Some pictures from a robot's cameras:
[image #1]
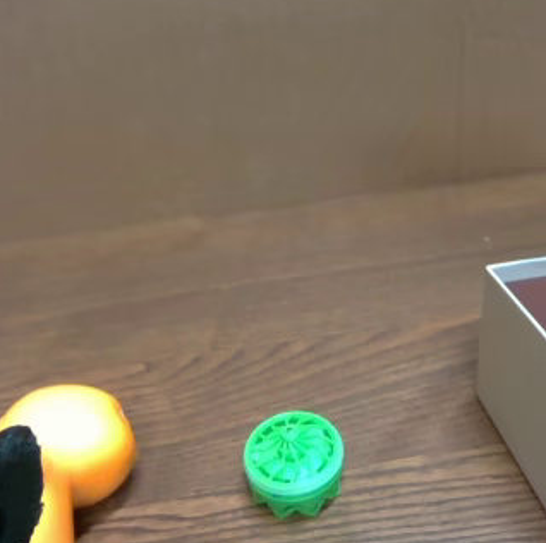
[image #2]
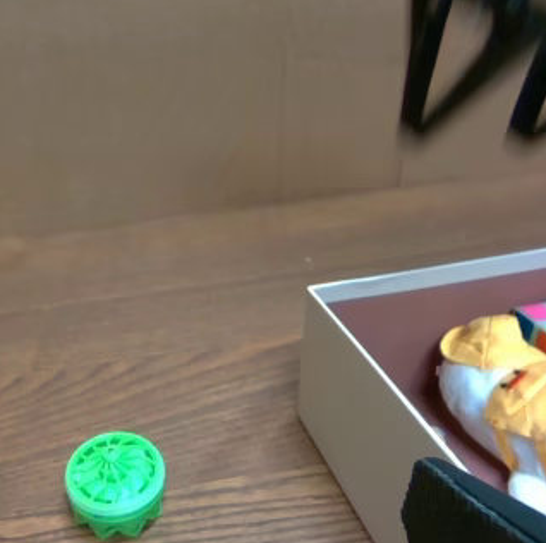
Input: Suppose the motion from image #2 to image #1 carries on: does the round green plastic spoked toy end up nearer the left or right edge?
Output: Right.
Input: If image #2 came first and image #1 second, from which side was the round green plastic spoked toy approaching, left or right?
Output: Left.
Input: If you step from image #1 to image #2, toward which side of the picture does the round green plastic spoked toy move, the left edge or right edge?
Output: Left edge.
